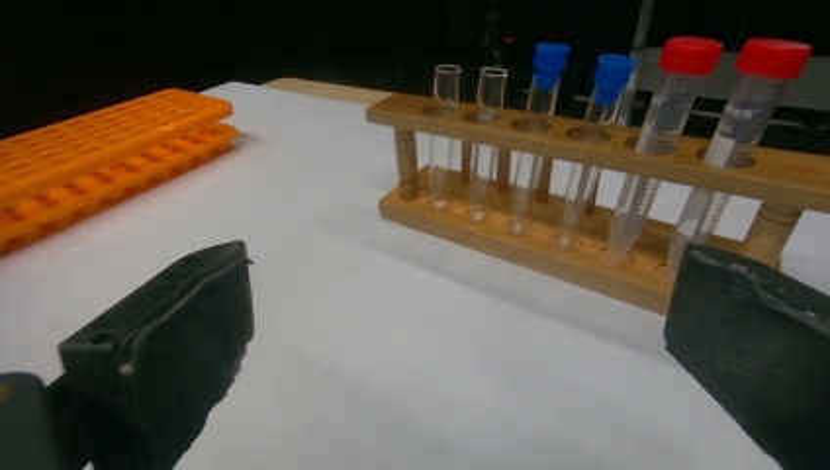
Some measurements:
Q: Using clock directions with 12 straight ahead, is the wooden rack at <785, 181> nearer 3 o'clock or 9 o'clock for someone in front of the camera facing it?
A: 9 o'clock
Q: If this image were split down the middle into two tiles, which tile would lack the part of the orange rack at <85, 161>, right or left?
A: right
